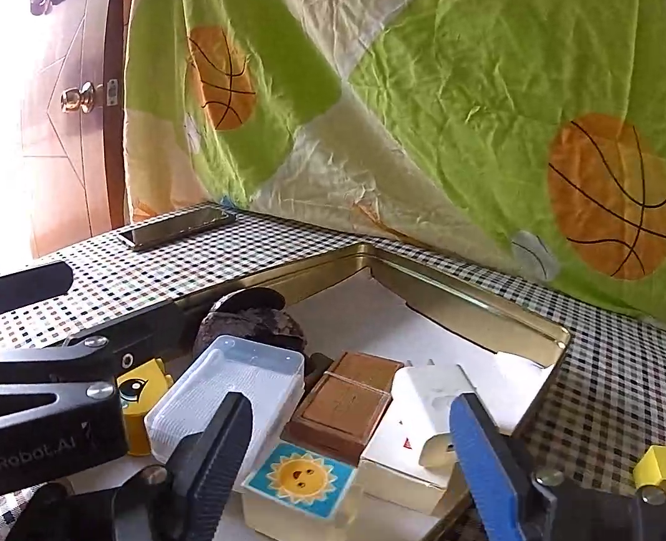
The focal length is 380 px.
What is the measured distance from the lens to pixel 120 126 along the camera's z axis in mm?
622

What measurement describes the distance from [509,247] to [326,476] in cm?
34.6

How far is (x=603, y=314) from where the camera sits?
1.153 feet

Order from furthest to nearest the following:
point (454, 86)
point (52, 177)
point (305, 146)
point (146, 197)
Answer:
point (52, 177)
point (146, 197)
point (305, 146)
point (454, 86)

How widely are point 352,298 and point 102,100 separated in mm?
642

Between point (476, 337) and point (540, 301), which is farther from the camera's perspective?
point (540, 301)

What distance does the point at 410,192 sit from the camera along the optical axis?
43.8 centimetres

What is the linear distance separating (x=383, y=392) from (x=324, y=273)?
0.139 meters

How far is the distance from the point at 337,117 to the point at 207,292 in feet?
0.984

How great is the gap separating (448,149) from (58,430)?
402 mm

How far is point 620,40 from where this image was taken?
23.7cm

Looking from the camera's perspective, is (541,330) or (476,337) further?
(476,337)

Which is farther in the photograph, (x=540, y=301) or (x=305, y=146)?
(x=305, y=146)

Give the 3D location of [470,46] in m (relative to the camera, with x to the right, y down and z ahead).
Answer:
(0.135, -0.230, 0.322)

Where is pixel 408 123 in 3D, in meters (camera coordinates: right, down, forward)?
(0.081, -0.163, 0.395)

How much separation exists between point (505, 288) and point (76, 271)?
47.9 centimetres

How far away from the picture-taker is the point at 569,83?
28.4cm

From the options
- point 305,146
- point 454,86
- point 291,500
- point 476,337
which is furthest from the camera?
point 305,146

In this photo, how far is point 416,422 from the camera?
0.504 ft

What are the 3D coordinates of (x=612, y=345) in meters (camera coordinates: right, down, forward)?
(0.268, 0.067, 0.291)

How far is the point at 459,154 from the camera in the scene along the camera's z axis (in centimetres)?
37.6

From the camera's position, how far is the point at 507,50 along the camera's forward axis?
0.994 feet

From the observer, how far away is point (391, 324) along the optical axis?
11.61 inches
